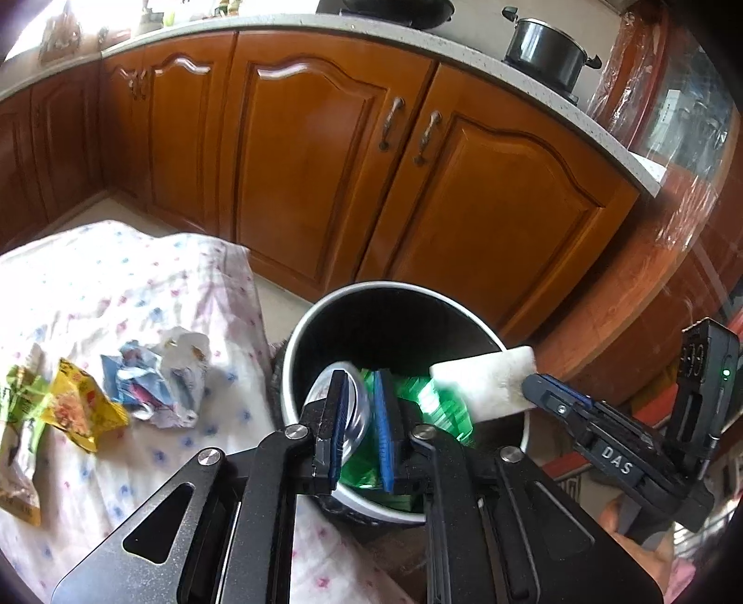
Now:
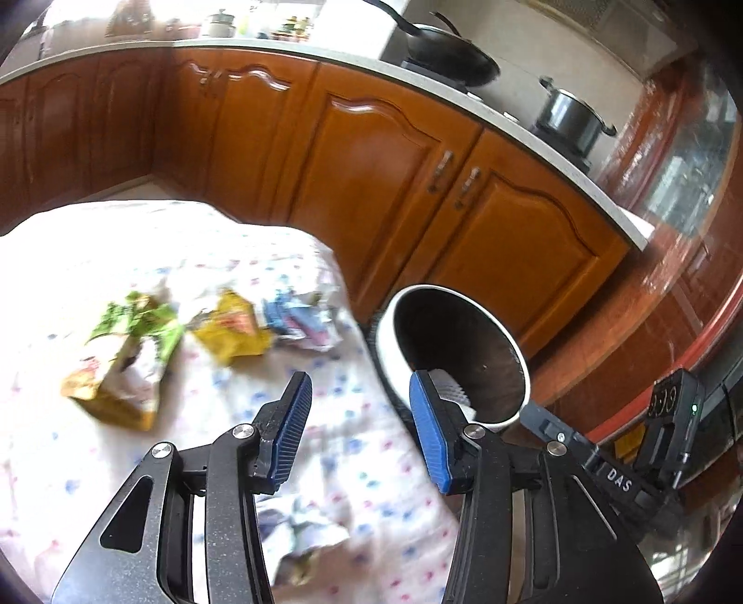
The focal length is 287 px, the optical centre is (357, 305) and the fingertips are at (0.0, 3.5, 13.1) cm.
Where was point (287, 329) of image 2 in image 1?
[136, 403]
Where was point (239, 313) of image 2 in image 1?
[71, 396]
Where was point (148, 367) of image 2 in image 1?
[25, 459]
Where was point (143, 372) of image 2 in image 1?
[22, 465]
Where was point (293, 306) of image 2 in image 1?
[131, 376]
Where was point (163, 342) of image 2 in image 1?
[34, 429]
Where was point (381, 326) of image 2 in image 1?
[286, 357]
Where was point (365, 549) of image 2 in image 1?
out of view
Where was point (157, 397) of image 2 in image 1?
[36, 492]
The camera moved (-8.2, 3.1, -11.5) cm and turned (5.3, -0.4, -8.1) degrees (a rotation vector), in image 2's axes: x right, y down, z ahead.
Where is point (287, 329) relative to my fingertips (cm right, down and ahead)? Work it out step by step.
Match in image 1: (136, 403)
Lens distortion: too large to triangulate
Estimated depth: about 23.6 cm
Right of the camera = (x - centre x) * depth / focal length = (287 - 357) * 23.6 / 287 = -5.8 cm
Down from the camera = (y - centre y) * depth / focal length = (329 - 305) * 23.6 / 287 = 2.0 cm
From the fingertips = (right, down, depth) - fingertips = (-5.8, 2.0, 23.6) - (0.0, 3.5, 13.1) = (-5.8, -1.5, 10.5) cm
If I closed now, would that point be between the fingertips? no
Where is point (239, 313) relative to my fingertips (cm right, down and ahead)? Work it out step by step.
Match in image 1: (71, 396)
Lens distortion: too large to triangulate
Estimated depth: about 20.7 cm
Right of the camera: about -9.0 cm
Down from the camera: about 0.6 cm
From the fingertips = (right, down, depth) - fingertips = (-9.0, 0.6, 20.7) - (0.0, 3.5, 13.1) = (-9.0, -2.9, 7.6) cm
If I closed now, would that point be between the fingertips? no
